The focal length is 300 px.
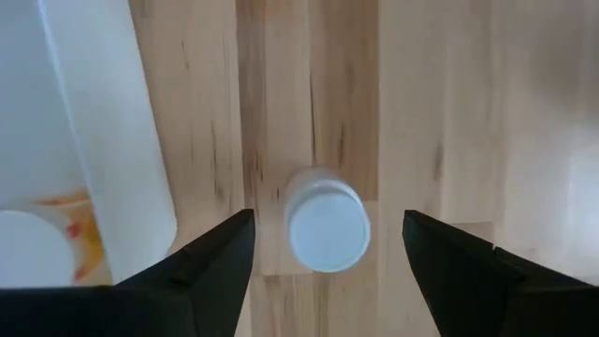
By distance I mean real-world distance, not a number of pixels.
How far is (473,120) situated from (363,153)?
0.076 metres

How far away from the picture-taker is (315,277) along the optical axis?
204 millimetres

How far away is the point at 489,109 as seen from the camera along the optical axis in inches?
7.82

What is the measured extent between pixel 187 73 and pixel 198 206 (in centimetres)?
8.3

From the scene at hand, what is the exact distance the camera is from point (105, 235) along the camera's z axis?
0.363ft

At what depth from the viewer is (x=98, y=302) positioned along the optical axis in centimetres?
3.6

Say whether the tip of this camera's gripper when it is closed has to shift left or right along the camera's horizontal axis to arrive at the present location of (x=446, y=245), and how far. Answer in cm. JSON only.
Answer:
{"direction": "right", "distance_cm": 2.6}

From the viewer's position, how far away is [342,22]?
18.8 centimetres

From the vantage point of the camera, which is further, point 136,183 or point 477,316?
point 136,183

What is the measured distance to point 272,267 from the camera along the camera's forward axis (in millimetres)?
202

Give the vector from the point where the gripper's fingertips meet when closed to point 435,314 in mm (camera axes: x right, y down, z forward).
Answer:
(27, 23, -23)

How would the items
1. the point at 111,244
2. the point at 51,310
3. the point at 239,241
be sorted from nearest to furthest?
1. the point at 51,310
2. the point at 239,241
3. the point at 111,244

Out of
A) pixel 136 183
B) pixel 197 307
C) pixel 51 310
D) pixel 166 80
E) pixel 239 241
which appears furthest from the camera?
pixel 166 80

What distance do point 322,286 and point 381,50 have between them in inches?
6.30

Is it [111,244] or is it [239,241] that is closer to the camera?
[239,241]

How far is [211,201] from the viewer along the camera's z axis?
0.194 m

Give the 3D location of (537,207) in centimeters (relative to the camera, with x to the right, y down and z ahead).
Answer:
(16.2, 2.6, 20.8)

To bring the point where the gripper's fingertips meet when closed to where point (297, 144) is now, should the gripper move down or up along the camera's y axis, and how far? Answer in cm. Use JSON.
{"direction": "up", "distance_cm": 3.4}

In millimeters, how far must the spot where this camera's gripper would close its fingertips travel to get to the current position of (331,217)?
16

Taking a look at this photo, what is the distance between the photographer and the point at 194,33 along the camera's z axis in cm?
18.3

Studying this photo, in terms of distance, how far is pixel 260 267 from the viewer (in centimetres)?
20.1

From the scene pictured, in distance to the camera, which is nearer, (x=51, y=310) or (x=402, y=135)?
(x=51, y=310)

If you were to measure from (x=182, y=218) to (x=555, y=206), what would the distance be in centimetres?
25.4

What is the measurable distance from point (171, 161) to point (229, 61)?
0.072 m

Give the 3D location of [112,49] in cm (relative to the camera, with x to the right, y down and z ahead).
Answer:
(-9.5, -5.9, 14.8)

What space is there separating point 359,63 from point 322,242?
0.121m

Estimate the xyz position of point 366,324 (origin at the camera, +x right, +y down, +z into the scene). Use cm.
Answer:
(4.3, 10.8, 21.0)
